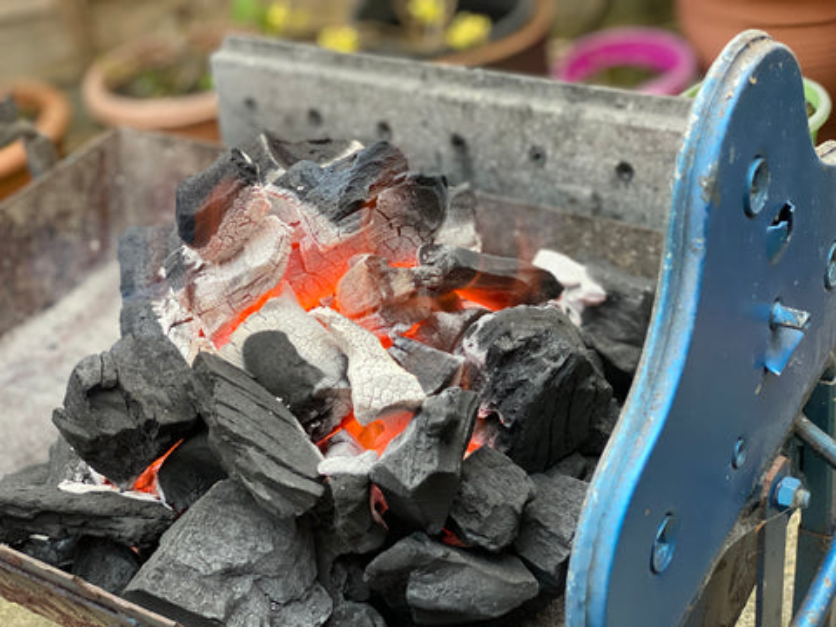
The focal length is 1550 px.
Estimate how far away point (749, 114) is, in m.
0.688
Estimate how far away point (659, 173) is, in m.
1.009
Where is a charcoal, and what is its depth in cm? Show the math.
Pixel: (258, 439)
Endpoints: (201, 354), (307, 509)
Apparent size = sqrt((307 - 201)^2 + (509 - 354)^2) = 188 px
True size ≈ 9.8 cm
Distance from the camera = focal length * true size / apparent size = 1550 * 9.8 / 188 = 80.8 cm
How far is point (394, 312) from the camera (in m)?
0.906
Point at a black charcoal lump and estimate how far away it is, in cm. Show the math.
Pixel: (535, 384)
Endpoints: (502, 310), (566, 455)
Apparent size = sqrt((566 - 502)^2 + (455 - 310)^2) = 158 px
True size ≈ 8.7 cm
Distance from the camera = focal length * true size / apparent size = 1550 * 8.7 / 158 = 85.3 cm
